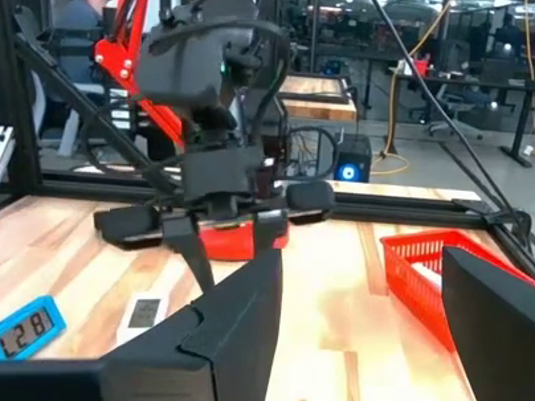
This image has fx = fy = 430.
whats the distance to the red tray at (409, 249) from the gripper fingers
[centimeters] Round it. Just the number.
42

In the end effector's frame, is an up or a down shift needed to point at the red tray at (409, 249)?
down

